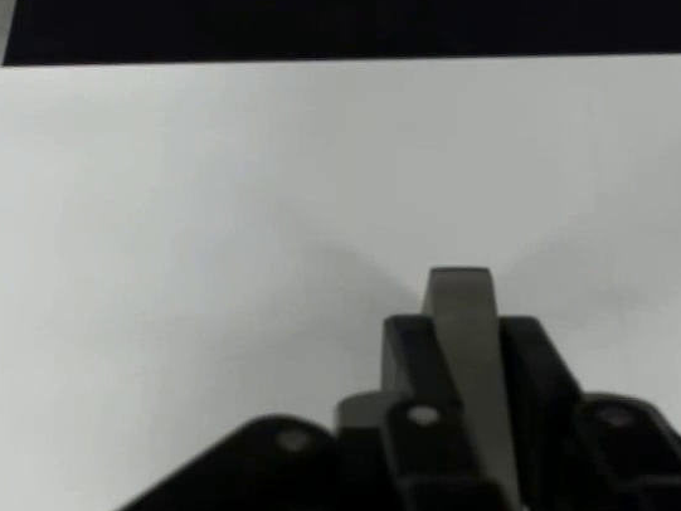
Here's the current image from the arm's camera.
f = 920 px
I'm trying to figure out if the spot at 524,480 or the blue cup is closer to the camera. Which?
no blue cup in this image
Checking: how far is the spot at 399,380 from the spot at 627,426?
3.7 centimeters
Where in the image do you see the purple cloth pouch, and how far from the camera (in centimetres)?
no purple cloth pouch in view
The spot at 157,56 and the spot at 652,0: distance?
21.7 centimeters
Where in the image do you see the grey metallic bar handle, and how far from the camera (in centimetres)?
462,297, 17.3 centimeters
